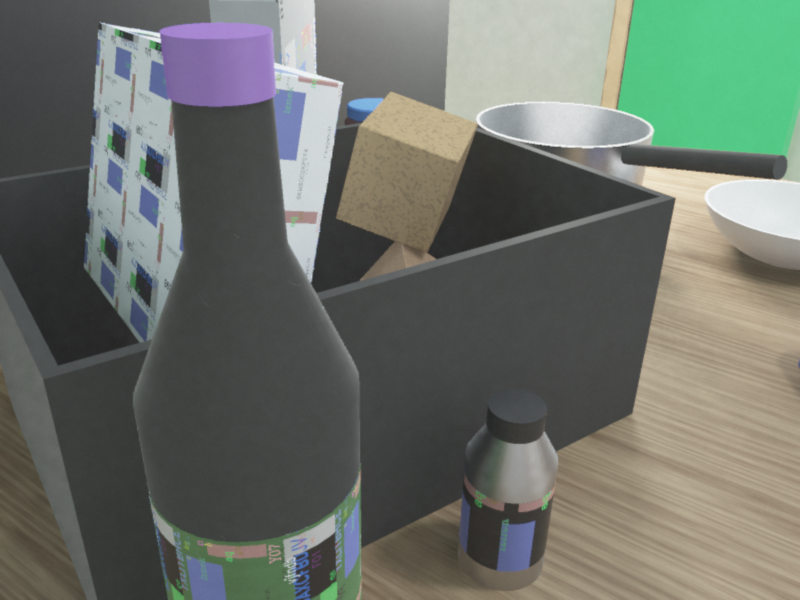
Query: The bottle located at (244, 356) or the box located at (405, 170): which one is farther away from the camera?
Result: The box.
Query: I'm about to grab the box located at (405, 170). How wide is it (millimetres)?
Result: 73 mm.
